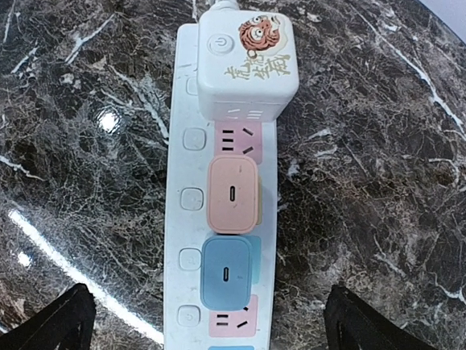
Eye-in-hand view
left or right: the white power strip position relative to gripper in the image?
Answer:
Left.
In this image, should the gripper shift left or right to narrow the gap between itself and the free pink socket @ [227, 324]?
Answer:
Right.
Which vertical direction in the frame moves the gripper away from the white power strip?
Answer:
Up.
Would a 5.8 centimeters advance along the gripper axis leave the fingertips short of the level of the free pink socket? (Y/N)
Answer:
N.
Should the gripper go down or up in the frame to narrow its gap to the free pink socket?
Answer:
Down.
